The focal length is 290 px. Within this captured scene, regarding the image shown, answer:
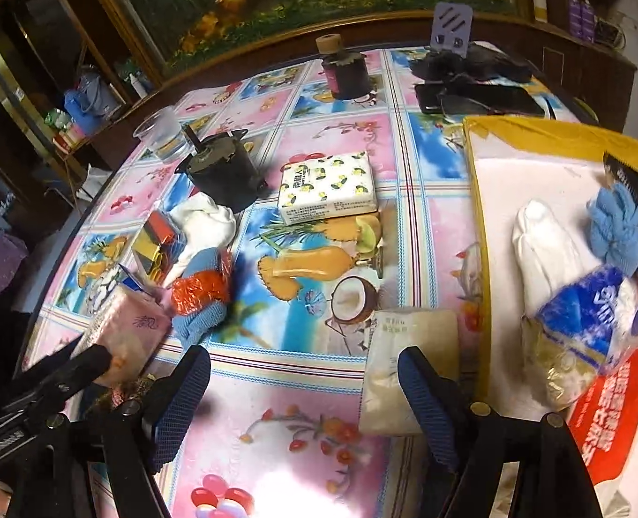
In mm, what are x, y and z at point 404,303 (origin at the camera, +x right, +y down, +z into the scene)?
(53, 27, 172)

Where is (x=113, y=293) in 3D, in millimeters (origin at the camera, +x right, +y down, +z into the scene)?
(-148, 24, 168)

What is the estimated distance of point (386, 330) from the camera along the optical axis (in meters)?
0.145

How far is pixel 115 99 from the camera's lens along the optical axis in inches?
47.15

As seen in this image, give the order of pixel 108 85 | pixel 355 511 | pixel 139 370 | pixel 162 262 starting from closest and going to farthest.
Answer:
1. pixel 355 511
2. pixel 139 370
3. pixel 162 262
4. pixel 108 85

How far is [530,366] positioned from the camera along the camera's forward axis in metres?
0.094

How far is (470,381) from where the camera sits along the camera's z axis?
133 millimetres

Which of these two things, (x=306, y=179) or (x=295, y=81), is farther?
(x=295, y=81)

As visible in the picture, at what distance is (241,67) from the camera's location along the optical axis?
108.3 cm

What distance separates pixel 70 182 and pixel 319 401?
2463mm

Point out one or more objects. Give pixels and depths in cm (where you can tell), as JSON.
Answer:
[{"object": "black phone", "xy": [481, 100]}, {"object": "plain white pack", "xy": [387, 392], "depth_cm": 12.8}, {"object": "clear plastic cup", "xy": [162, 133]}, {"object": "yellow-rimmed box", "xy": [499, 240], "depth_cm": 17.1}, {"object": "table", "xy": [308, 440], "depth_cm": 13.9}, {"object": "lemon-print tissue pack", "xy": [329, 187], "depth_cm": 21.2}]

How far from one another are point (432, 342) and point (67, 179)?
256.8 cm

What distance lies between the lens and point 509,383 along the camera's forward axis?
0.122m

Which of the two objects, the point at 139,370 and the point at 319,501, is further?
the point at 139,370

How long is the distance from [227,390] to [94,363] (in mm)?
91

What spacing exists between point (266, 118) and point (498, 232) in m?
0.342

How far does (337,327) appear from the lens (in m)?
0.175

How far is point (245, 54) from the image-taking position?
1.027m
